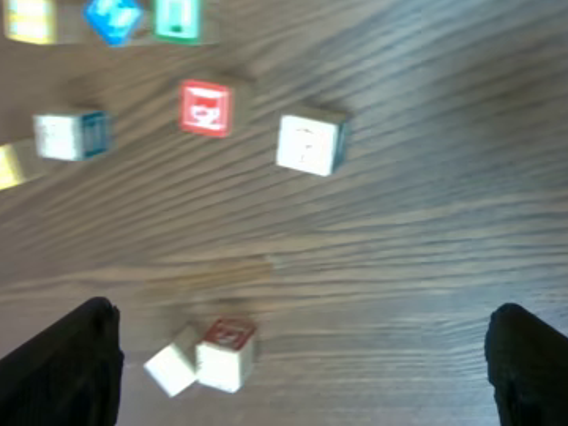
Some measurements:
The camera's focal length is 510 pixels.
Down or up in the picture: which way must the white-and-blue cube at [73, 131] go to end up at the red-faced cube at [227, 347]?
A. down B. up
A.
As the image shows it, is the white-and-blue cube at [73, 131] left or right of the red-faced cube at [227, 347]?
A. right B. left
B.
Looking at this image, is the white-and-blue cube at [73, 131] narrow enough for a gripper whose fingers open to 0.08 meters?
A. Yes B. No
A.
Hey, quick question: would the red-faced cube at [227, 347] be narrow enough for the gripper if the fingers open to 0.069 meters?
A. No B. Yes
B.
